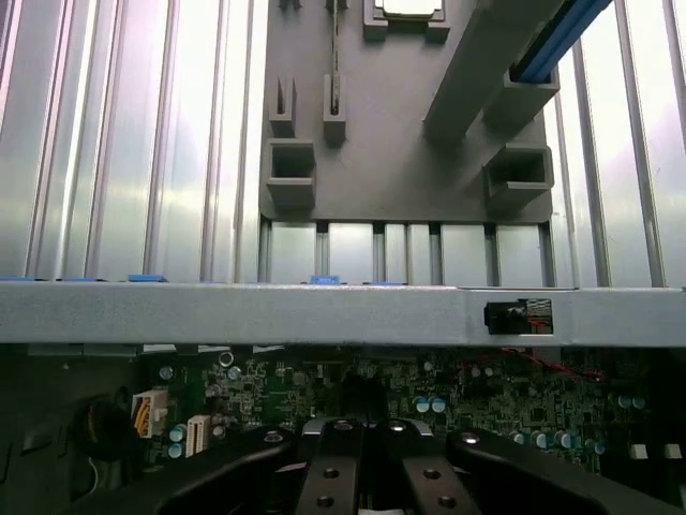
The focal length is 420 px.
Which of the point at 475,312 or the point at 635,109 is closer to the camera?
the point at 475,312

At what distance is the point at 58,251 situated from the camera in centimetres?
29.1

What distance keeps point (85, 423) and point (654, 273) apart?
0.36m

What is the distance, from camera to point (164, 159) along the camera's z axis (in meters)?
0.31

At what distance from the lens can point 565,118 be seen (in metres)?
0.32

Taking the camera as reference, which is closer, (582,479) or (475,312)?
(582,479)

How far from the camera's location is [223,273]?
0.29 metres

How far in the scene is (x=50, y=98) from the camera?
0.31m

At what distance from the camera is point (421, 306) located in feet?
0.39

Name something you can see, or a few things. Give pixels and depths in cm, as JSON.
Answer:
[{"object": "grey case wall", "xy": [269, 313], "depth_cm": 11.7}, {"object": "motherboard", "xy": [306, 388], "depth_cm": 26.0}, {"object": "grey moulded holder", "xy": [374, 140], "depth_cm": 30.9}]

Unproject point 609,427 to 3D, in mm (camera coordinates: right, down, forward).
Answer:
(165, 102, 258)

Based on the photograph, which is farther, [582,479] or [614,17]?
[614,17]

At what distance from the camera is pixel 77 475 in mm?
199

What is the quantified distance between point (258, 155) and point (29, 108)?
17.6 centimetres

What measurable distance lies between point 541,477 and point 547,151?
231mm

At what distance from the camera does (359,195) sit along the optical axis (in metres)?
0.30

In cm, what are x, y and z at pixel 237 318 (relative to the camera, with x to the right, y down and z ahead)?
(-2.9, 1.5, 11.7)

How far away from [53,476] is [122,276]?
0.455 ft
